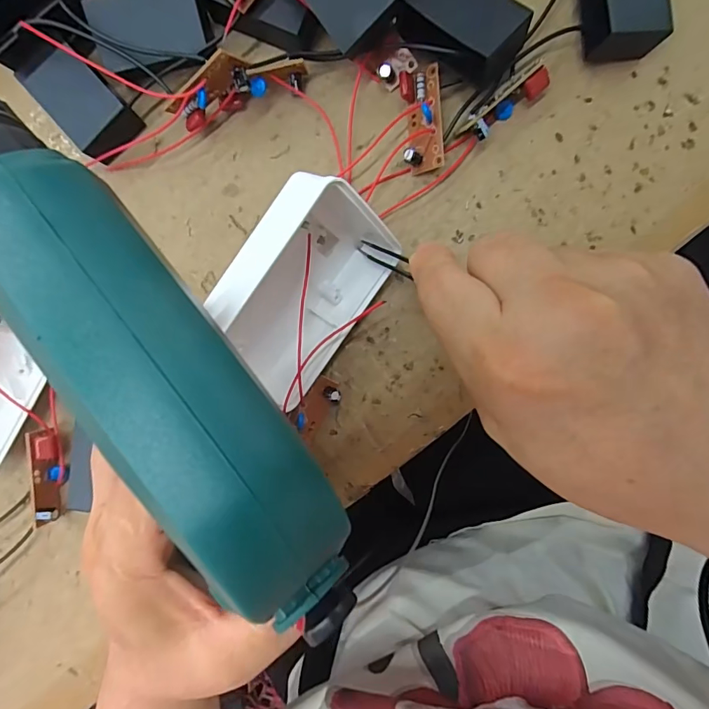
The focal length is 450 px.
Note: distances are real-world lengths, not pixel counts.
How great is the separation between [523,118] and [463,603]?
0.282 metres

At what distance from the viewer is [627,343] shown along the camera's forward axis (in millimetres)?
116

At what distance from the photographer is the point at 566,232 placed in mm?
205

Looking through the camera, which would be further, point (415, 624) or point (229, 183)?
point (415, 624)

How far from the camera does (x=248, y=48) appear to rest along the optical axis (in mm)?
213

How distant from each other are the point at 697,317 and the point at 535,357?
49mm

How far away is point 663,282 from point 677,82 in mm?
136

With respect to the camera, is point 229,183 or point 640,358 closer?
point 640,358

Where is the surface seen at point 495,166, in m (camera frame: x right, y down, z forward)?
(0.064, -0.086, 0.206)

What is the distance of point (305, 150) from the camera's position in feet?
0.696

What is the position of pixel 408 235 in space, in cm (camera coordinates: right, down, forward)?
(2.5, -5.5, 20.9)

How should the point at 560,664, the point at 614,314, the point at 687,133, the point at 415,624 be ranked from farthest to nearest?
the point at 415,624 > the point at 560,664 > the point at 687,133 > the point at 614,314

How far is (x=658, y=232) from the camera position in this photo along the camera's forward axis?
0.199 metres

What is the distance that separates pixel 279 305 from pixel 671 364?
0.472 ft

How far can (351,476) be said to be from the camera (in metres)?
0.215

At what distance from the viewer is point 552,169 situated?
204 millimetres

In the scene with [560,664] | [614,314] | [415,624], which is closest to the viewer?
[614,314]

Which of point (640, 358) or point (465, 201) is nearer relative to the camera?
point (640, 358)

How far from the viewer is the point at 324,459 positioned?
0.702ft

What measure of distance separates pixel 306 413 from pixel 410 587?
17.7 centimetres

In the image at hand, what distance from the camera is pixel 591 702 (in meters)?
0.207

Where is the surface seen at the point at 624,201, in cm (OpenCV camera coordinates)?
(12.1, -6.9, 20.2)

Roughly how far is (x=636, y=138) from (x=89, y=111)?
0.247 m
